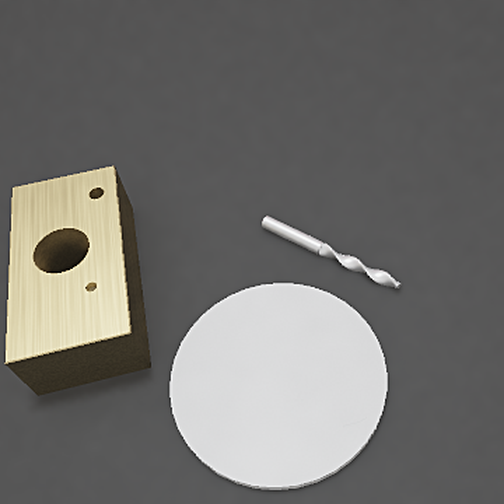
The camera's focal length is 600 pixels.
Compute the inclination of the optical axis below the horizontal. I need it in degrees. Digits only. 54
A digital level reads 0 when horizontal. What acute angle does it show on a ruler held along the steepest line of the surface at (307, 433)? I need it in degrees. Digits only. 0
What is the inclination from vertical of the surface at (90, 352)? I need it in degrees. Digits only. 0
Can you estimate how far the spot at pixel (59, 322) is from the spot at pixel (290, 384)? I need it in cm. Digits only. 10
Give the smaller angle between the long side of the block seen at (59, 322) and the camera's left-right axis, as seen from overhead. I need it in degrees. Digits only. 78
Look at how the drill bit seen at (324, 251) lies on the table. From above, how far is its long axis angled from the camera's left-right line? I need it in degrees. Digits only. 35
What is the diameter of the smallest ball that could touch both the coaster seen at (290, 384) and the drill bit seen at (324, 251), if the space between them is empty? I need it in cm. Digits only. 2
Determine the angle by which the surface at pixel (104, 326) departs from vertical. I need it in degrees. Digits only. 90
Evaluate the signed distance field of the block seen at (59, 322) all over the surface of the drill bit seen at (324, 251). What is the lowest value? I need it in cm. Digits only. 7
